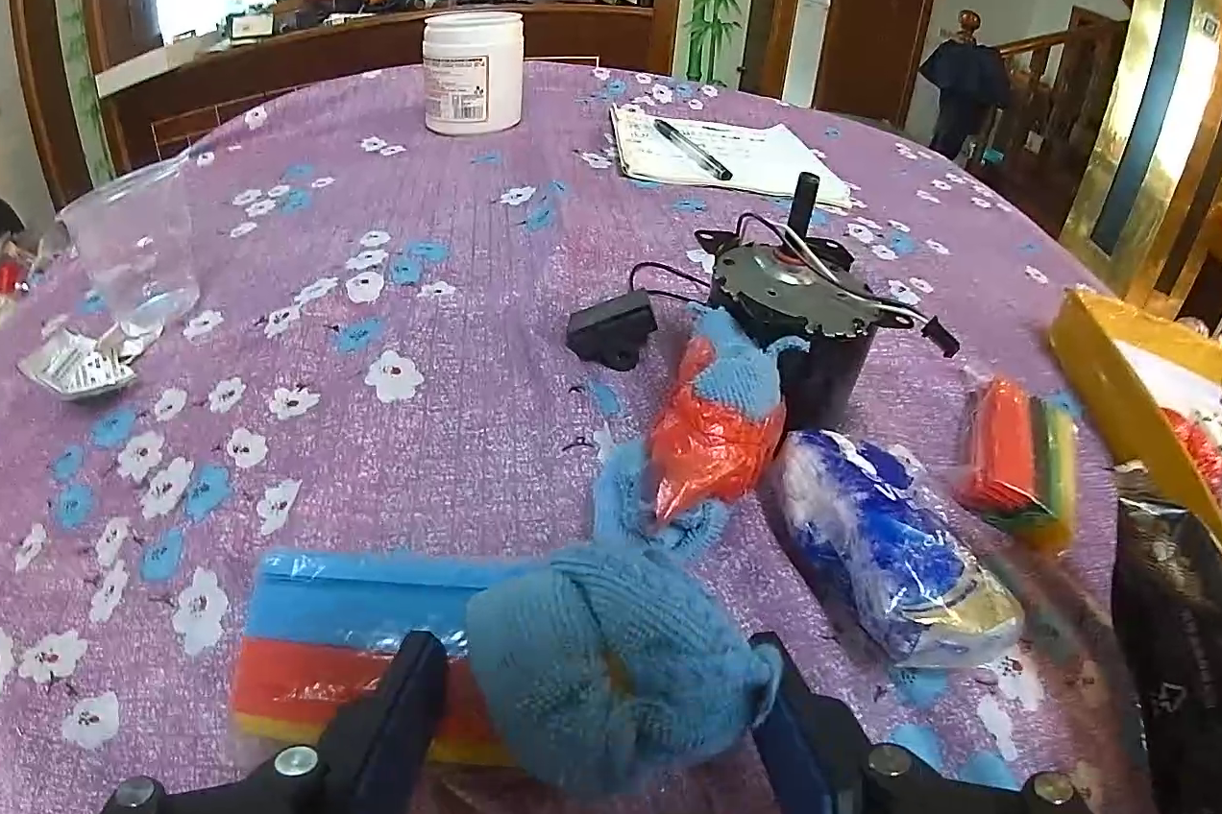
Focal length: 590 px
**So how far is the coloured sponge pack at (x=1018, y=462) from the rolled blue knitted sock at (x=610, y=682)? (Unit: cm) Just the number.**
18.2

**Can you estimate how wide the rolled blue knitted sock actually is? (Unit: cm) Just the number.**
4.5

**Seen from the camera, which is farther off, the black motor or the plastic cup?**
plastic cup

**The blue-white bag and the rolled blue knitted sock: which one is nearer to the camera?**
rolled blue knitted sock

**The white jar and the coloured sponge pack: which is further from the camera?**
white jar

